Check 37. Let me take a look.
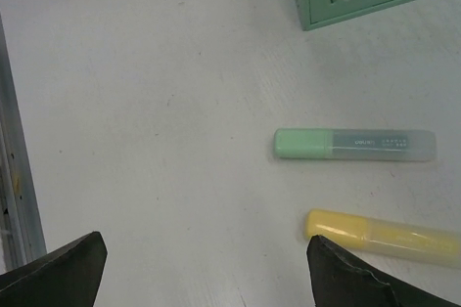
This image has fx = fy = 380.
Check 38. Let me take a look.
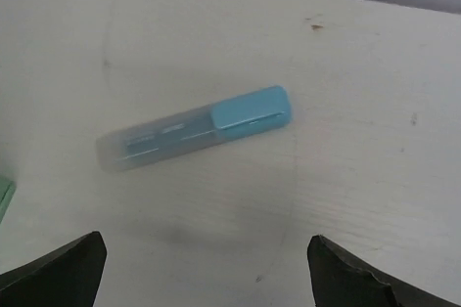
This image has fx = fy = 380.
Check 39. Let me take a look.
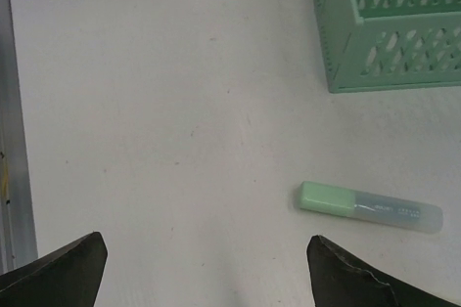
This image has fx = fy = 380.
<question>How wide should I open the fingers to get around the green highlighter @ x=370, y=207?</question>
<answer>0.9 in.</answer>
